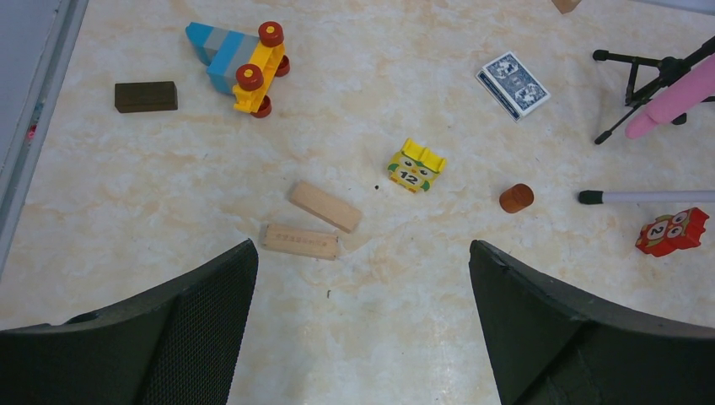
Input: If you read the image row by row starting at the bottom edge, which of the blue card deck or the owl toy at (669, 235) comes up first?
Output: the owl toy
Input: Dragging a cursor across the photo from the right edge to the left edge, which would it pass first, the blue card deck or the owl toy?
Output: the owl toy
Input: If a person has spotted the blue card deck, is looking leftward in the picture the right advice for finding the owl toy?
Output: no
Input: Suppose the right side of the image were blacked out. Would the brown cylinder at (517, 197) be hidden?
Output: yes
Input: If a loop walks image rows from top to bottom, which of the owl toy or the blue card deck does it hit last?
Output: the owl toy
